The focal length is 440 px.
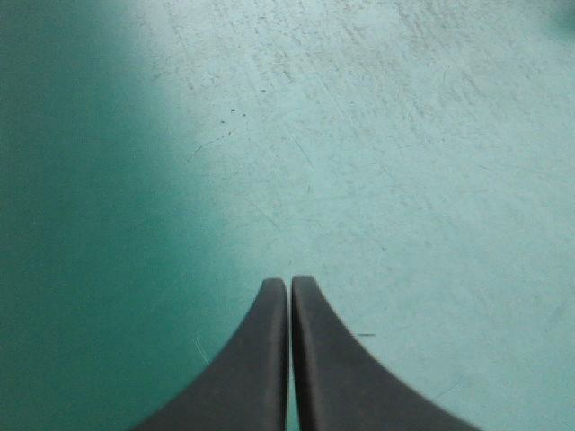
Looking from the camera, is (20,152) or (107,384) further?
(20,152)

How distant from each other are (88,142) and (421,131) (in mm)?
227

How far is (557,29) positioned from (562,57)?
29mm

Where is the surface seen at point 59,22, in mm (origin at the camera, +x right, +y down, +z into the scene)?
(-193, -147, 387)

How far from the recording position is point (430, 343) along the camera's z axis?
0.222 meters

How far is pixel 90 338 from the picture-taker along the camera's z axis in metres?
0.239

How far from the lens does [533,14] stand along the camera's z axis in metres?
0.337

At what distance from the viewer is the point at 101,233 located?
10.72 inches

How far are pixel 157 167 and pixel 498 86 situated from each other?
0.771 ft

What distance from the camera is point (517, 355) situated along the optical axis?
0.216 meters

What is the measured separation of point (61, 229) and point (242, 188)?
11.4 cm

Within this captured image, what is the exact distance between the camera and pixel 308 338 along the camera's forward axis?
86 millimetres

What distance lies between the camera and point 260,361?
0.254 ft

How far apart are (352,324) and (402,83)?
0.573ft

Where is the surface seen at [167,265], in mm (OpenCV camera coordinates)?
(-67, 42, 257)

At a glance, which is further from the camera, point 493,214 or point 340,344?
point 493,214

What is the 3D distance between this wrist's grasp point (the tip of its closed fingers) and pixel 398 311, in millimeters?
129

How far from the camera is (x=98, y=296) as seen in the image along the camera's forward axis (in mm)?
251

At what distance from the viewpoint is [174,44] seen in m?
0.358

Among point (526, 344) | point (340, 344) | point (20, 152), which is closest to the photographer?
point (340, 344)

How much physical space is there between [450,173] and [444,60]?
9.8 cm

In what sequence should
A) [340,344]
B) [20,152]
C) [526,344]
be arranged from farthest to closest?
1. [20,152]
2. [526,344]
3. [340,344]

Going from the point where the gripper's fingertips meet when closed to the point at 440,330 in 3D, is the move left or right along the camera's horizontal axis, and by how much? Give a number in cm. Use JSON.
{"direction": "right", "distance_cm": 7.7}

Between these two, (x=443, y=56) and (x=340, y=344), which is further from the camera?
(x=443, y=56)

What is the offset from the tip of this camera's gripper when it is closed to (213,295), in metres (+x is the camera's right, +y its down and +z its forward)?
(-0.040, 0.025, 0.125)

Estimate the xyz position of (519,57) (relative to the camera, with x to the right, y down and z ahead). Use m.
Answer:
(0.166, -0.096, 0.316)

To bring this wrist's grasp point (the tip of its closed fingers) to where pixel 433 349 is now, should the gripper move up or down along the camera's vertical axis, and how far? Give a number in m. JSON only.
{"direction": "down", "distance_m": 0.046}
